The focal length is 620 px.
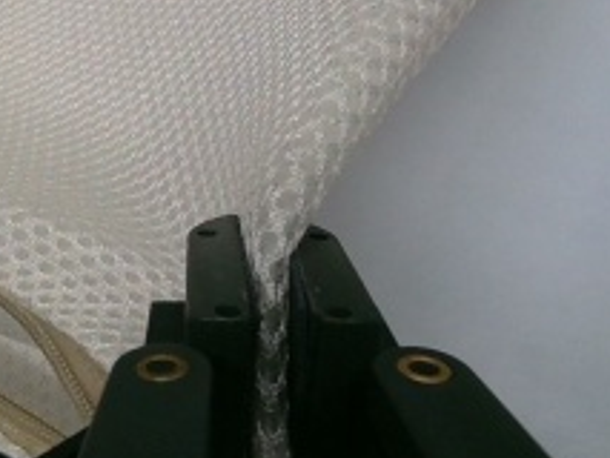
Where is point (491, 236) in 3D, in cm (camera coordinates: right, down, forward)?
(4.2, 0.2, 15.3)

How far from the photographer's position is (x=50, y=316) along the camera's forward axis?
10.9 centimetres

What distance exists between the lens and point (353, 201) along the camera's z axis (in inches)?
6.13

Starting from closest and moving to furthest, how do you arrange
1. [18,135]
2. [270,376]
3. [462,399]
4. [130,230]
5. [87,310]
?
[462,399], [270,376], [87,310], [130,230], [18,135]

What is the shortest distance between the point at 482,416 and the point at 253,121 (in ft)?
0.364

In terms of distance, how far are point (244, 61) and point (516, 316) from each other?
0.092 meters

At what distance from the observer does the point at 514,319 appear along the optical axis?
0.143m

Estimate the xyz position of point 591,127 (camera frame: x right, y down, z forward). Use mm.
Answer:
(71, -25, 171)

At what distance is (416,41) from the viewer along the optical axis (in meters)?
0.126

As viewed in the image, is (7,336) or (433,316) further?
(433,316)

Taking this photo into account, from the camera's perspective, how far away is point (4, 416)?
10.4cm

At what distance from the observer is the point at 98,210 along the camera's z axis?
140 mm

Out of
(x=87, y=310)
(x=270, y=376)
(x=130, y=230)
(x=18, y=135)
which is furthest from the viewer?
(x=18, y=135)

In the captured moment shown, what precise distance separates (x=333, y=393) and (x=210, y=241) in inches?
1.31

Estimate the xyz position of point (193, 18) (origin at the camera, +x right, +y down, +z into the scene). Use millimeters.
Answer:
(-32, -59, 175)

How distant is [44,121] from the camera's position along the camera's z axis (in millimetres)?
165

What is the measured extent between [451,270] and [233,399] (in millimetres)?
83

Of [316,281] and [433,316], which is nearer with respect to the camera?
[316,281]

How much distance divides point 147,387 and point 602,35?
0.563 feet

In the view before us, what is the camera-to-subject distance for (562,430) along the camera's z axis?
0.131 m

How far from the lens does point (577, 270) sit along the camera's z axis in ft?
0.490

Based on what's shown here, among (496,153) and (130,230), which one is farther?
(496,153)

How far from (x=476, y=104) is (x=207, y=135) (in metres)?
0.071
